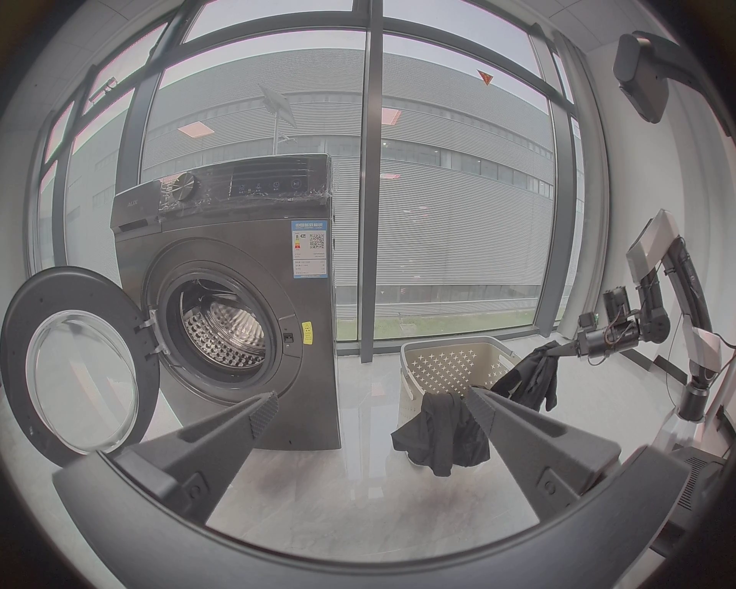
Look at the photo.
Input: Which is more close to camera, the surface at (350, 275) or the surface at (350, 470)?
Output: The surface at (350, 470).
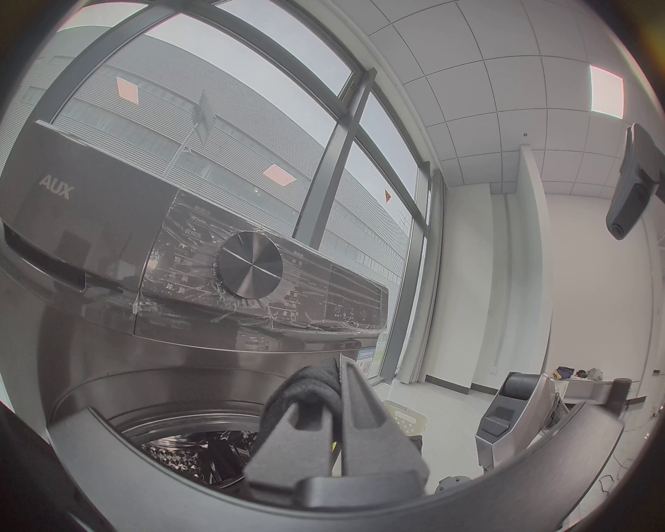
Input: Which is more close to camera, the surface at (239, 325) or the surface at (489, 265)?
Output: The surface at (239, 325).
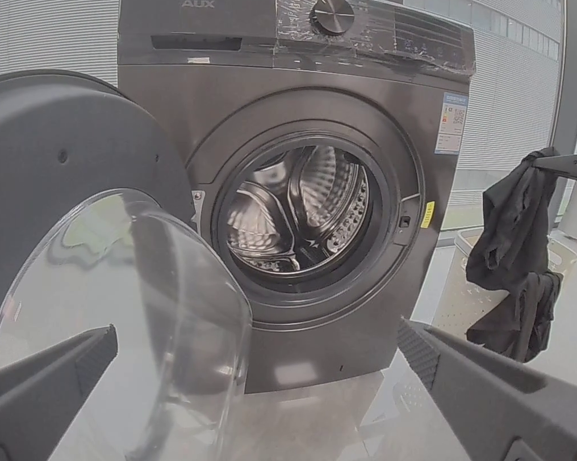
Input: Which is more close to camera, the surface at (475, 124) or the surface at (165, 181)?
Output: The surface at (165, 181).
